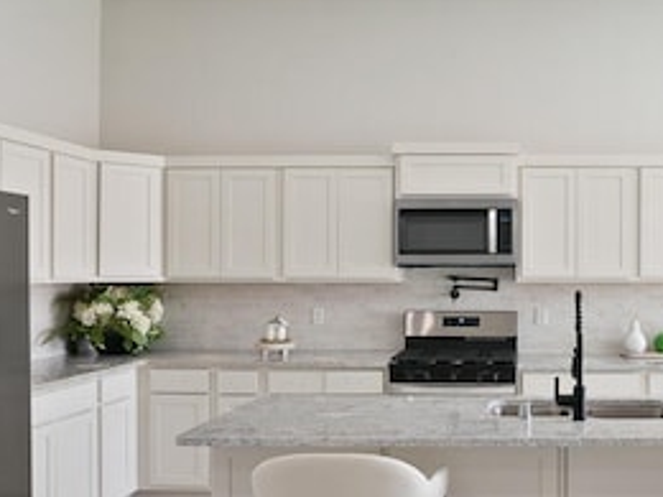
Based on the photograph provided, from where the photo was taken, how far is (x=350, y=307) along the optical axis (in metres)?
5.71

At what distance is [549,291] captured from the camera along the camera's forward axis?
5.42 meters

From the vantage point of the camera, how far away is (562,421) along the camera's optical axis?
2.77 m

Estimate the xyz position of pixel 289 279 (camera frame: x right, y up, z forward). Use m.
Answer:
(-0.23, -0.19, 5.47)

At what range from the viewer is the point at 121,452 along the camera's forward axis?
5.11 metres

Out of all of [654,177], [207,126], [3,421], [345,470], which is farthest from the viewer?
[207,126]

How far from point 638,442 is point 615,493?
1.33 feet

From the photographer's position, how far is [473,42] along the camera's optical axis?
5614mm

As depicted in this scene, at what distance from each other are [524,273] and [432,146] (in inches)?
36.2

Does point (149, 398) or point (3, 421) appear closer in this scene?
point (3, 421)

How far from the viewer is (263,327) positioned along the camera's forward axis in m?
5.81

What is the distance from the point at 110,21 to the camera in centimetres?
614

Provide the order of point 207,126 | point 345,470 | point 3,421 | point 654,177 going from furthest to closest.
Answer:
point 207,126 → point 654,177 → point 3,421 → point 345,470

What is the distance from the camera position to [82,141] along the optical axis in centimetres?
596

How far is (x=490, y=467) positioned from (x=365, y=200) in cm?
274

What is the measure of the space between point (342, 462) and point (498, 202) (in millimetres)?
3058

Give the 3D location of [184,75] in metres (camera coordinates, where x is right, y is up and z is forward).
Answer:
(-0.89, 1.09, 6.03)

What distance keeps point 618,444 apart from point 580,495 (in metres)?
0.41

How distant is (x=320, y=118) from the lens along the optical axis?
5.82m

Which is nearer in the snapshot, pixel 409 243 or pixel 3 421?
pixel 3 421

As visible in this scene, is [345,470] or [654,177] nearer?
[345,470]

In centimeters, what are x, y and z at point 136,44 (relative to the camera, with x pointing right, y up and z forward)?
(-119, 129, 610)

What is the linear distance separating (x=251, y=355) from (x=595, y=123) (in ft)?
8.38
